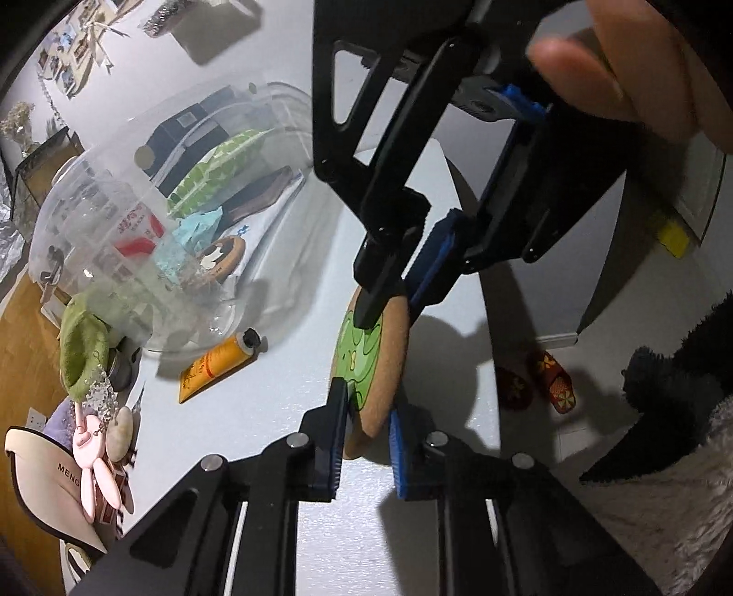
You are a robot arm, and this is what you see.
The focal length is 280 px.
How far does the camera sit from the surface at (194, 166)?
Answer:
Approx. 30.3 cm
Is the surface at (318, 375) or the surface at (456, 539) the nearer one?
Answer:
The surface at (456, 539)
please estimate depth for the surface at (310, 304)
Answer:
Approx. 23.5 cm
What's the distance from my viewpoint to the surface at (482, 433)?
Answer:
Approx. 13.2 cm
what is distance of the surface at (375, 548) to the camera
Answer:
Approx. 11.1 cm
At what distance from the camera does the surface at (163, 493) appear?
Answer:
Approx. 16.4 cm
